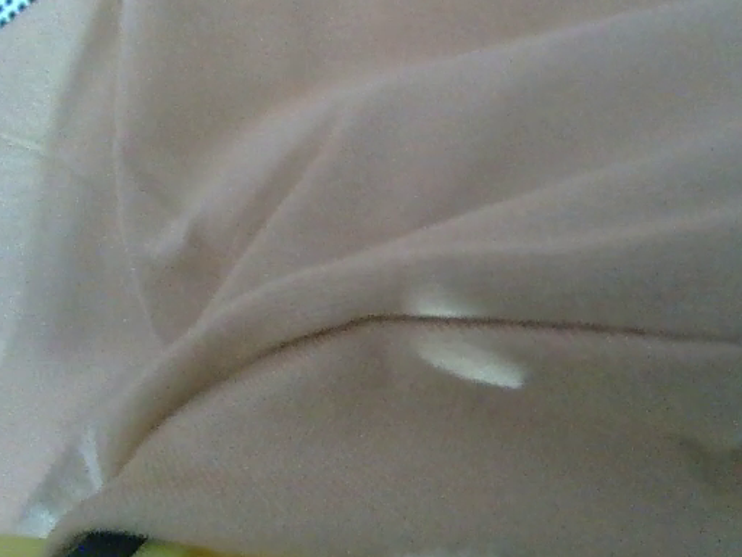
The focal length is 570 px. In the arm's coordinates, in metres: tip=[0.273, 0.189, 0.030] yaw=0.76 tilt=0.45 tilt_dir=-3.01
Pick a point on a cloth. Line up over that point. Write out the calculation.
Cloth: at (431, 197)
Going straight down, the gripper lands at: (436, 391)
Gap right in the picture ~ 0.005 m
Gap up in the picture ~ 0.040 m
Picture right, in the arm's axes = (cos(yaw), sin(yaw)) = (cos(0.76), sin(0.76)) = (0.725, 0.689)
Picture up, in the arm's axes = (-sin(yaw), cos(yaw)) = (-0.689, 0.725)
Move = gap right * picture right + gap up * picture up = 0.005 * (0.725, 0.689) + 0.040 * (-0.689, 0.725) = (-0.024, 0.032) m
Goal = tip + move = (0.273, 0.189) + (-0.024, 0.032) = (0.249, 0.221) m
Length of the move = sqrt((-0.024)**2 + 0.032**2) = 0.040 m
Lined up to begin with (within 0.02 m)? 0.040 >= 0.02, so no
